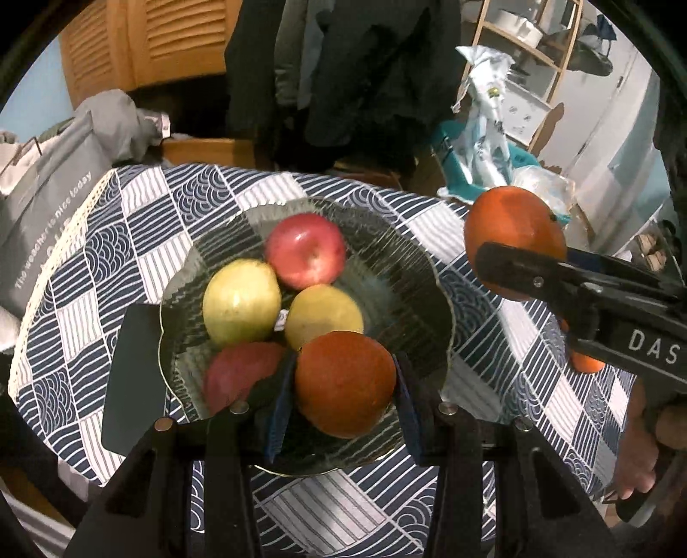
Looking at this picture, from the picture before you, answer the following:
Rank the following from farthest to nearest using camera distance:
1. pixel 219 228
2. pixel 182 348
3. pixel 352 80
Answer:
pixel 352 80 > pixel 219 228 > pixel 182 348

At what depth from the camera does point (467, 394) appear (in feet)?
0.666

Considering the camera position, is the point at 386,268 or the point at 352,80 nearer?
the point at 386,268

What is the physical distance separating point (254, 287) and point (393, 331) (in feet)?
0.433

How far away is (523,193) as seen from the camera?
110mm

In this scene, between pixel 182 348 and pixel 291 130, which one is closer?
pixel 182 348

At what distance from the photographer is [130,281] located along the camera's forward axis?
0.763ft

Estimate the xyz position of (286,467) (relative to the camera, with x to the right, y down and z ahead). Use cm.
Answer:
(-3.6, 11.6, 14.1)

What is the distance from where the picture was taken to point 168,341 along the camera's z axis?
0.185m

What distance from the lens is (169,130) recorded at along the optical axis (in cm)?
57.2

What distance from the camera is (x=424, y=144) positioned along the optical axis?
1.729 feet

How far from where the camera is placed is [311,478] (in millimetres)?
168

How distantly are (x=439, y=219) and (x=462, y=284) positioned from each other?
93 millimetres

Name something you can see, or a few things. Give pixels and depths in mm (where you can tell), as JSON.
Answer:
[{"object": "dark glass plate", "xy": [412, 275]}, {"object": "smaller orange", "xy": [345, 383], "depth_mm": 91}, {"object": "checked tablecloth", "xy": [142, 223], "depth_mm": 261}]

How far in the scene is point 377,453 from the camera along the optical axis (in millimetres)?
147

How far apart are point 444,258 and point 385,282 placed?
3.02 inches

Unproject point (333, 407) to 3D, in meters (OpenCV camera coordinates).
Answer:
(-0.003, 0.043, 0.089)

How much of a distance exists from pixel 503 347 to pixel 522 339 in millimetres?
48
